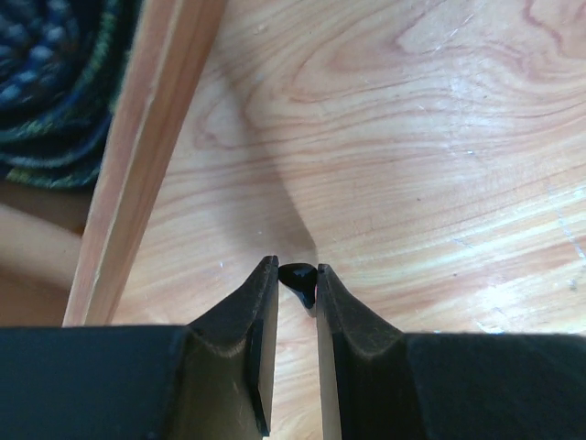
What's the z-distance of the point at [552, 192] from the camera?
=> 14.1 cm
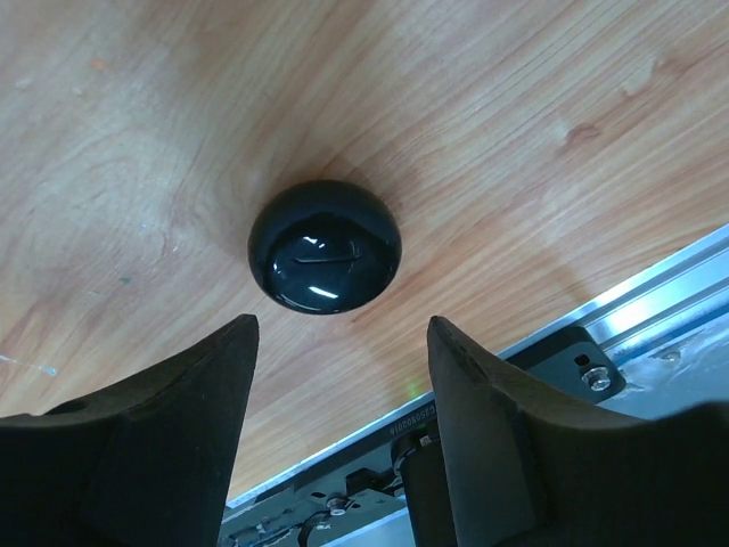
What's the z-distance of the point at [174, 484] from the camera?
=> 8.4 cm
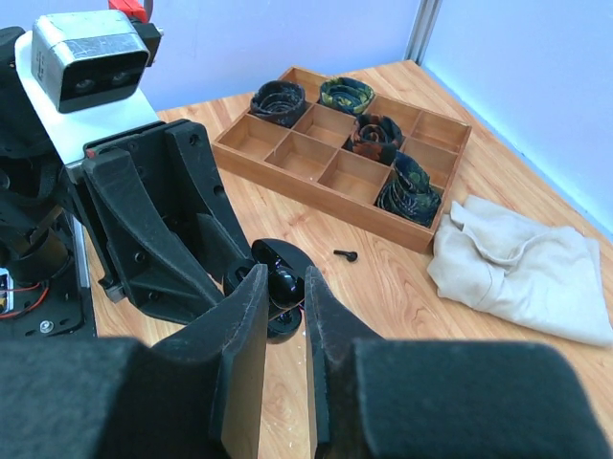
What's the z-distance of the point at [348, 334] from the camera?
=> 8.2 cm
